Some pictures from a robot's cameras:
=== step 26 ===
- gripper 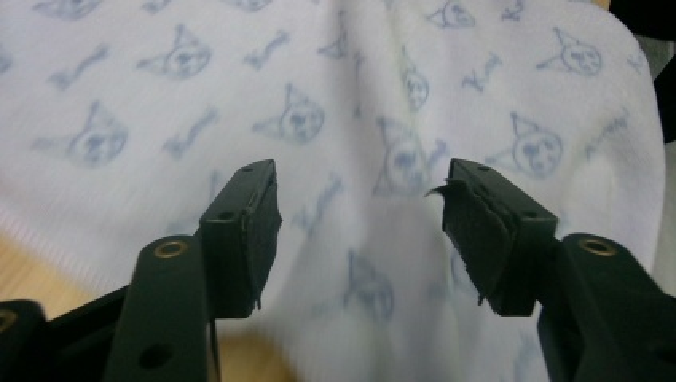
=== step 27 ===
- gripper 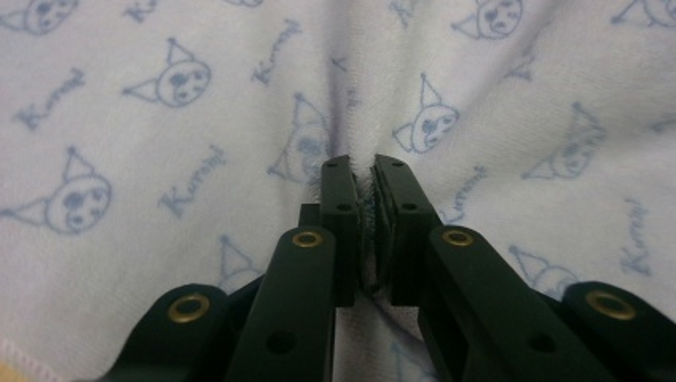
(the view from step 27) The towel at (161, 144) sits 10.2 cm from the camera.
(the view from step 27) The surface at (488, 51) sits 14.3 cm from the camera.
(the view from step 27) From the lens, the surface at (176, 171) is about 10.0 cm away.
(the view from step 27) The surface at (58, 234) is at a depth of 9.0 cm.
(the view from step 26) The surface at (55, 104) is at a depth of 14.6 cm.
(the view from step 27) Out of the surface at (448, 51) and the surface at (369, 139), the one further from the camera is the surface at (448, 51).
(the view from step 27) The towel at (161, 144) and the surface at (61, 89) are 3.7 cm apart.
